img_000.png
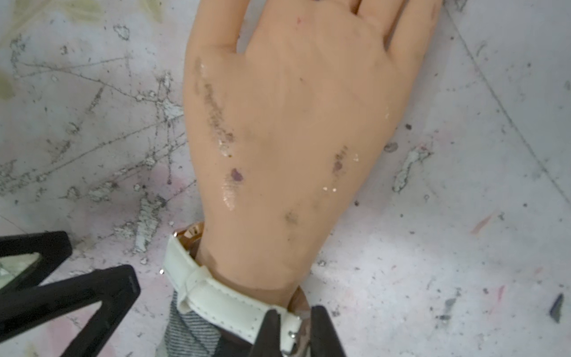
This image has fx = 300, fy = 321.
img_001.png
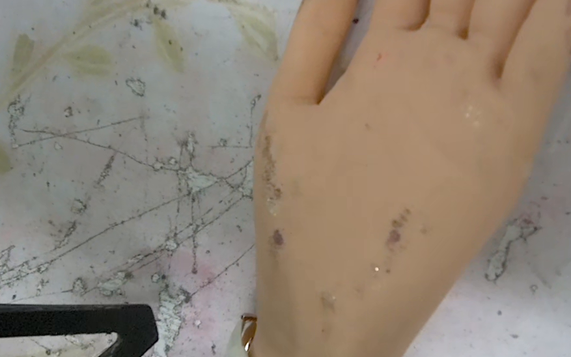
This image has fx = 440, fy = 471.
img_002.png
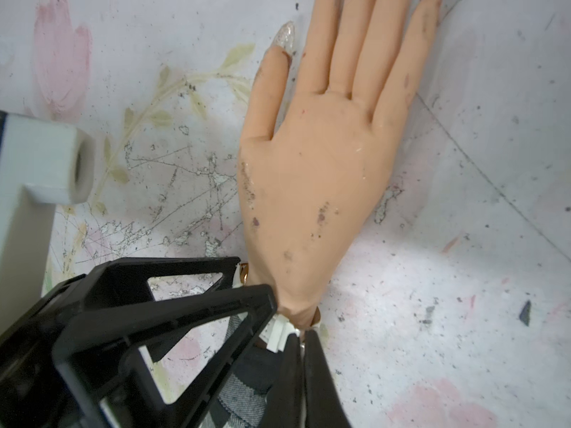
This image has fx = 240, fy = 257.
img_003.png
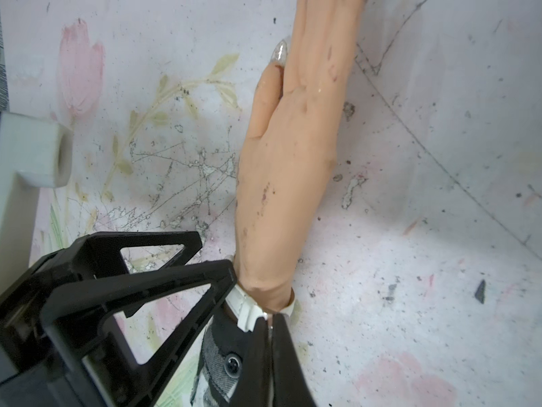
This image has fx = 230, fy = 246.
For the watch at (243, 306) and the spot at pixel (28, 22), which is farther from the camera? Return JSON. {"result": "spot at pixel (28, 22)"}
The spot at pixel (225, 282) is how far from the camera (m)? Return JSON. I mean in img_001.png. {"result_m": 0.187}
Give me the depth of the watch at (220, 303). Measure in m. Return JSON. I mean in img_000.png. {"result_m": 0.117}
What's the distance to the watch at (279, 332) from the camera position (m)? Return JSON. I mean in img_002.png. {"result_m": 0.133}
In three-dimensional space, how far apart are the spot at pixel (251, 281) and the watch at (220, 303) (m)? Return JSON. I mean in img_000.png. {"result_m": 0.013}
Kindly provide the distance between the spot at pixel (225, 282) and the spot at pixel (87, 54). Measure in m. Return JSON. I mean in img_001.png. {"result_m": 0.119}
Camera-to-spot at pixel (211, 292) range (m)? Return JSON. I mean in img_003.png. {"result_m": 0.129}
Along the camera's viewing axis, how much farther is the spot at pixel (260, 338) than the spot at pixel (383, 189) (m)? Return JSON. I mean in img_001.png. {"result_m": 0.022}
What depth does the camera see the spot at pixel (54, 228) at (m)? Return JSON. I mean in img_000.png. {"result_m": 0.195}
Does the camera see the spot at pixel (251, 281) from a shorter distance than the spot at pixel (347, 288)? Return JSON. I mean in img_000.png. {"result": true}
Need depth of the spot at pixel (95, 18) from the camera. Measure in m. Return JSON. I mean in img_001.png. {"result_m": 0.212}
